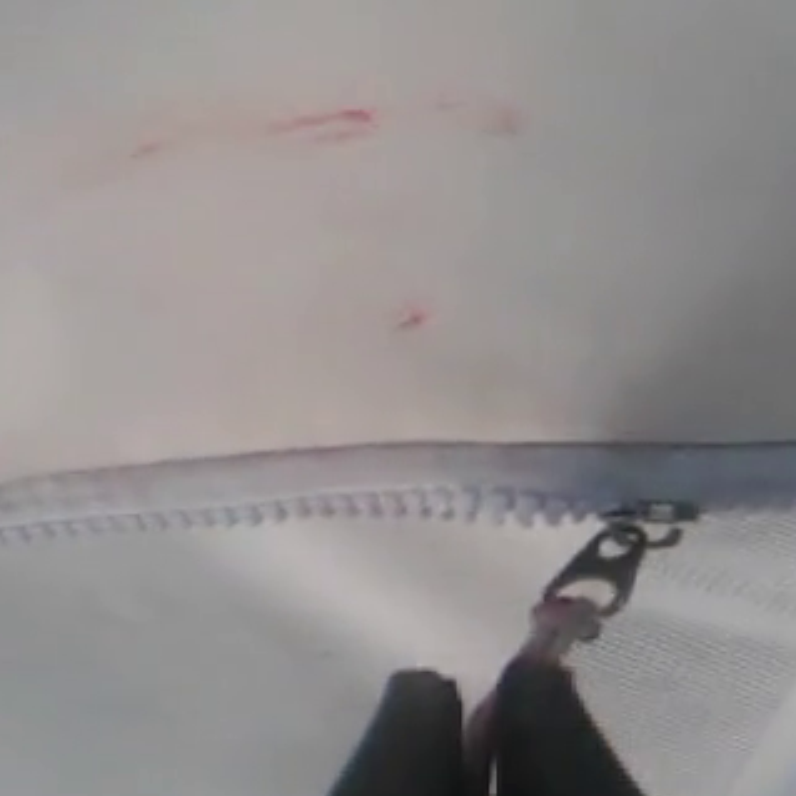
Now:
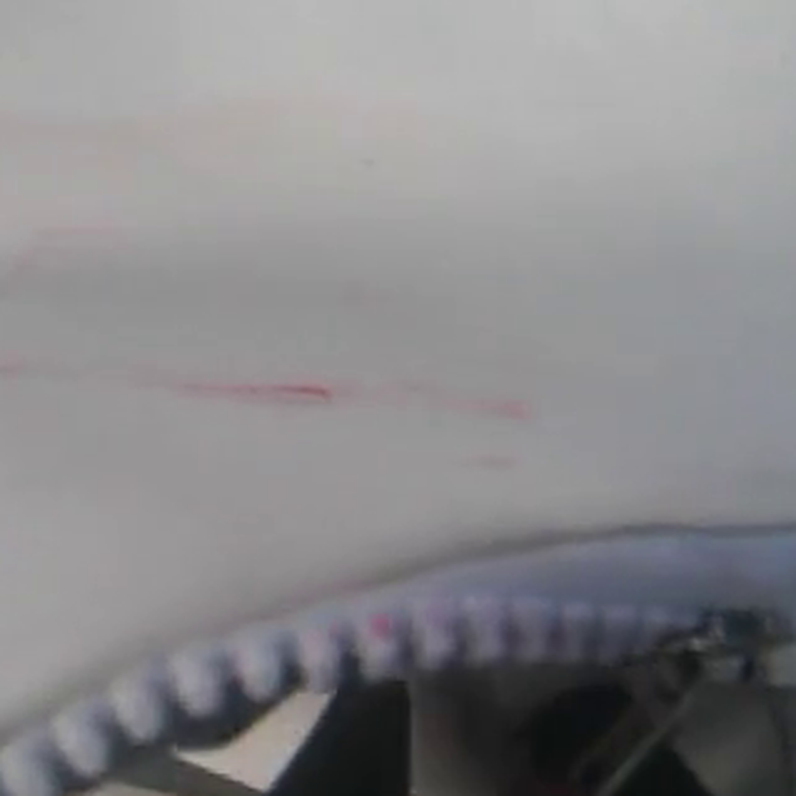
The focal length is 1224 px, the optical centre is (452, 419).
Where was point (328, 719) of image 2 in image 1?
on the gripper
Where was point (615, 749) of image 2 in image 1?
on the gripper
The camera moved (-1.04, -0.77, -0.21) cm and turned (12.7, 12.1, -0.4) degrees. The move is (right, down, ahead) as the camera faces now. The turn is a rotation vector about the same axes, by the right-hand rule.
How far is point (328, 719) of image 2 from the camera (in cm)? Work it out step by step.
In image 1: it moves with the camera, so can't triangulate
Depth ≈ 10.2 cm
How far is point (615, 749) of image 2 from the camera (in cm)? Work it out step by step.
In image 1: it moves with the camera, so can't triangulate
Depth ≈ 9.7 cm
